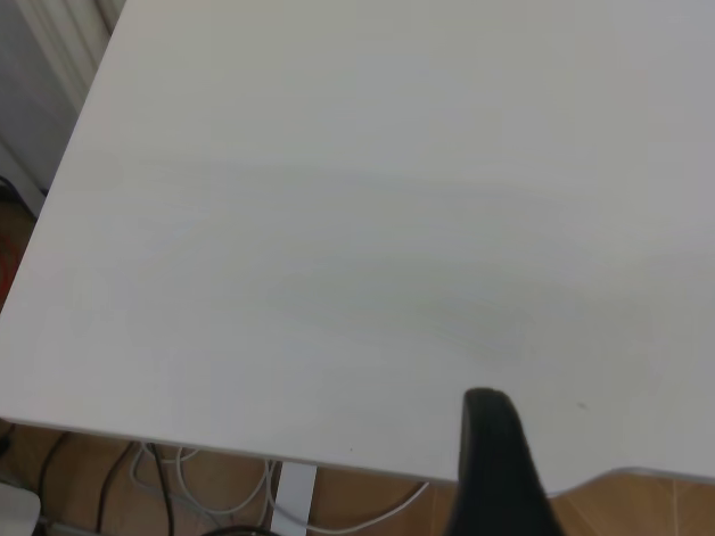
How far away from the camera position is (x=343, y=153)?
0.566 m

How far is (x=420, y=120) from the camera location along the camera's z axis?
577 mm

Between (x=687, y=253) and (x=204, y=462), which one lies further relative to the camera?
(x=204, y=462)

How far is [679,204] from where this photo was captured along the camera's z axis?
529 mm

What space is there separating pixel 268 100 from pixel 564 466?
37.0cm

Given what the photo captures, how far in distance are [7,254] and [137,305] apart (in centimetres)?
139.6

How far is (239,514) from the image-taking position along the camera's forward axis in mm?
1499

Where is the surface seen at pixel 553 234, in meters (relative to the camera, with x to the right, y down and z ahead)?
(0.147, -0.025, 0.522)

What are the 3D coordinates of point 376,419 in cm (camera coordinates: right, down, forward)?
(1.3, 10.1, 46.4)

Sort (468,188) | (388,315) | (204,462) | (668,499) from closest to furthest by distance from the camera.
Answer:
(388,315) < (468,188) < (668,499) < (204,462)

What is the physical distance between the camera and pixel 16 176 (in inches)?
57.67

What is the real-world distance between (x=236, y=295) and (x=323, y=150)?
5.61 inches

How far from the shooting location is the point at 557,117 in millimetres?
571

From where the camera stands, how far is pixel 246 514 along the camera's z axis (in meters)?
1.498

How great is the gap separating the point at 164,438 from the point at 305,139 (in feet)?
0.851

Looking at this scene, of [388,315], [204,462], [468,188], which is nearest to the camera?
[388,315]

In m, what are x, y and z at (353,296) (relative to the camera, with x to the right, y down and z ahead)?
(-0.003, 0.021, 0.507)

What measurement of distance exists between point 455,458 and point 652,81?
35.7cm

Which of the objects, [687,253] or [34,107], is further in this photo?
[34,107]

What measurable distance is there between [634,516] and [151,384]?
1.213 m

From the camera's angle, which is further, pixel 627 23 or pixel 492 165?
pixel 627 23

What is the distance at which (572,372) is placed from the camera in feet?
1.552

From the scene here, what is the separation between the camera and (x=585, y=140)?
22.04 inches
